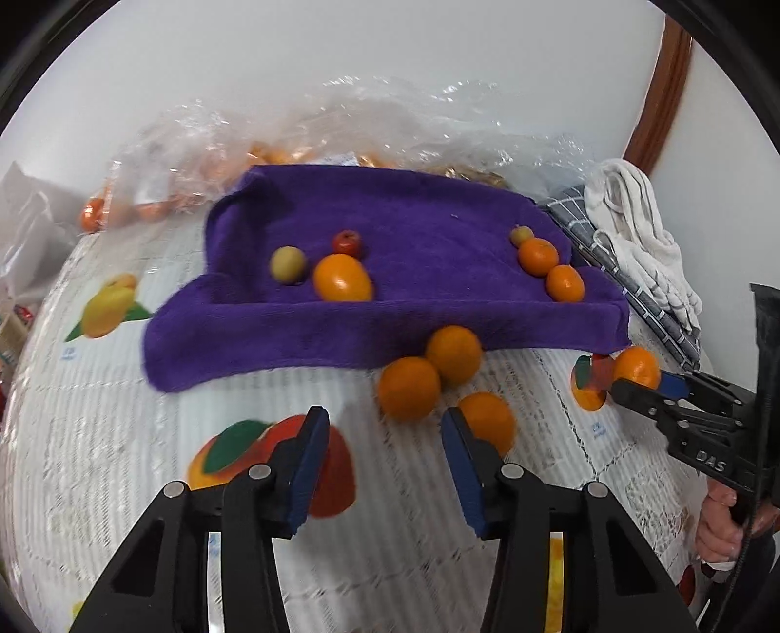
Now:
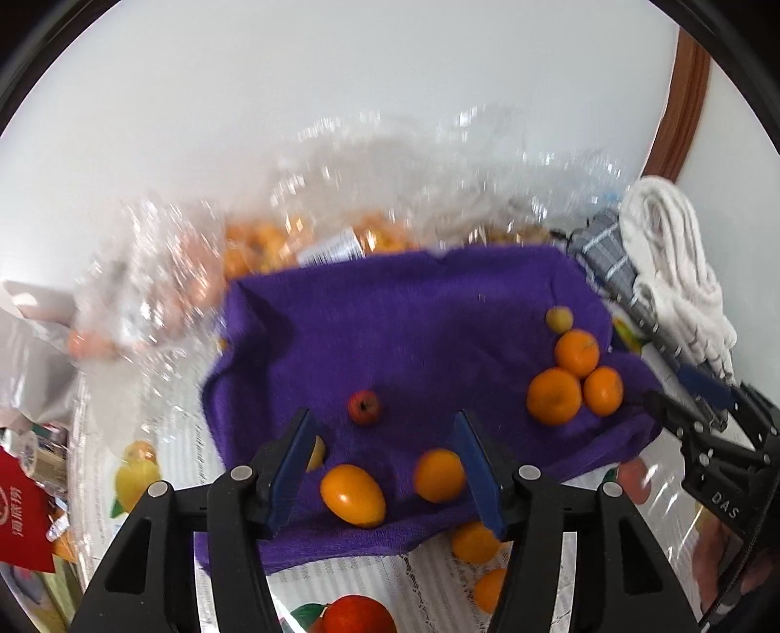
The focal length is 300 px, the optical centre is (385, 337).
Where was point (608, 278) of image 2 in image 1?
[570, 227]
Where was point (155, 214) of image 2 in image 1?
[201, 111]
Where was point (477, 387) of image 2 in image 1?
[447, 260]
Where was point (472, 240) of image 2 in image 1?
[449, 177]
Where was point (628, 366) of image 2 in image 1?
[588, 277]
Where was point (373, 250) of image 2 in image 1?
[369, 166]
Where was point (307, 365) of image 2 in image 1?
[300, 226]
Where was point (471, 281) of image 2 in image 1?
[446, 204]
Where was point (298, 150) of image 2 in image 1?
[321, 94]
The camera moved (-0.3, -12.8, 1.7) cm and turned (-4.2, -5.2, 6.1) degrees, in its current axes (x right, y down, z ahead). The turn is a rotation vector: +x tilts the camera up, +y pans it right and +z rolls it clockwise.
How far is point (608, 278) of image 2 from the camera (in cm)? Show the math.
In image 1: (570, 227)
Lens distortion: too large to triangulate
Estimated depth ≈ 27.4 cm
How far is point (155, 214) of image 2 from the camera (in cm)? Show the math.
In image 1: (201, 111)
Lens distortion: too large to triangulate
Estimated depth ≈ 18.4 cm
